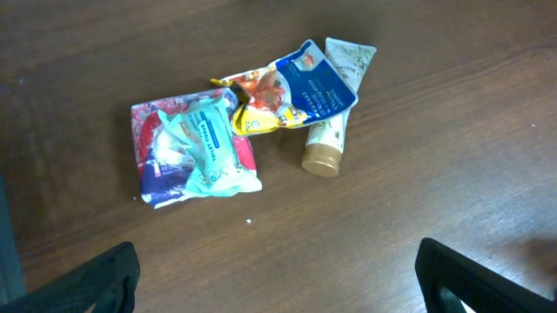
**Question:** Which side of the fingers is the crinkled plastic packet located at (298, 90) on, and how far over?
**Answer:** 1.0 inches to the right.

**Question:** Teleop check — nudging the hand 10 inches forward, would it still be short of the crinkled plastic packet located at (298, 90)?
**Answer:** Yes.

